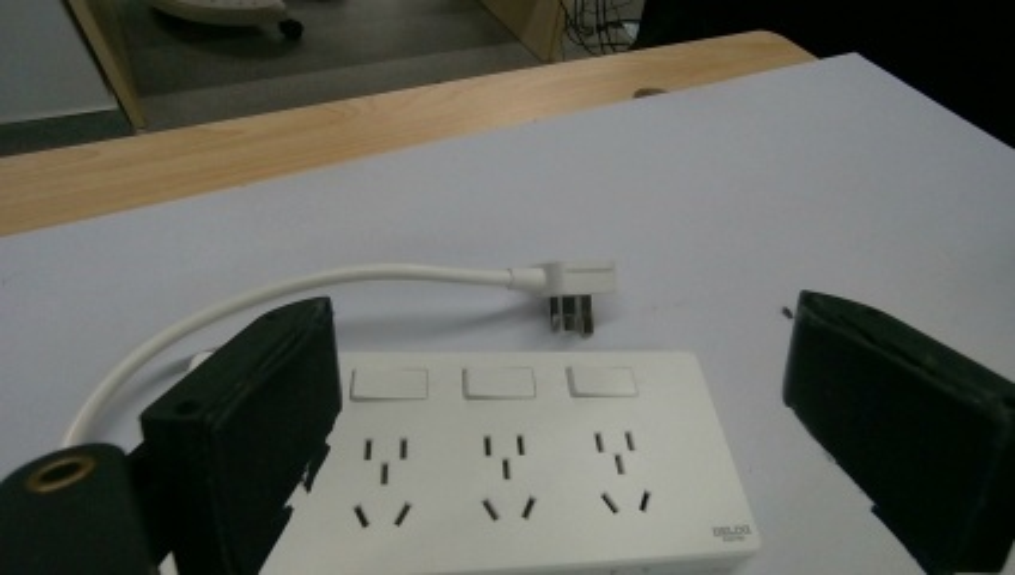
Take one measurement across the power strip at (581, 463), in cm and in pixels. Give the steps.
Physical size: about 15.5 cm
Edge pixels: (326, 463), (731, 463)
Apparent size = 731 - 326 = 405 px
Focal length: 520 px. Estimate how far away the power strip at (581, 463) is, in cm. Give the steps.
Distance from the camera = focal length * physical size / apparent size = 520 * 15.5 / 405 = 19.9 cm
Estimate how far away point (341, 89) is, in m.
1.577
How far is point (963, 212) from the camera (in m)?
0.388
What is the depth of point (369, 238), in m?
0.288
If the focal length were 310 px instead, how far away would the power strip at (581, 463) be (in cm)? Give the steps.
Distance from the camera = focal length * physical size / apparent size = 310 * 15.5 / 405 = 11.9 cm
